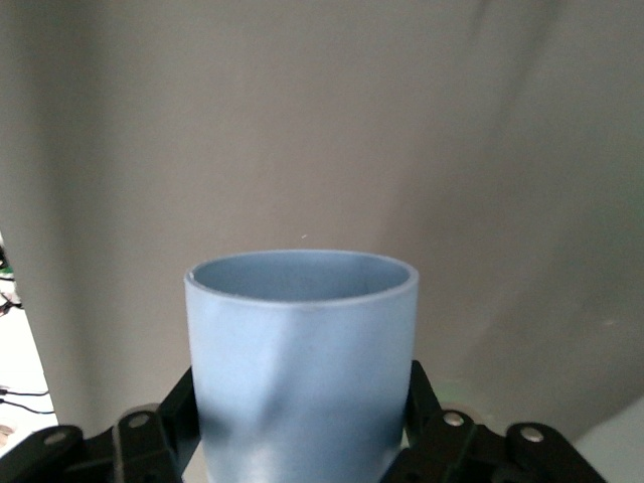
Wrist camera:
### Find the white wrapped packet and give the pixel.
I don't see the white wrapped packet anywhere in the frame.

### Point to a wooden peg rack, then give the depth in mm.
This photo doesn't show any wooden peg rack.

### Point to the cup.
x=302, y=362

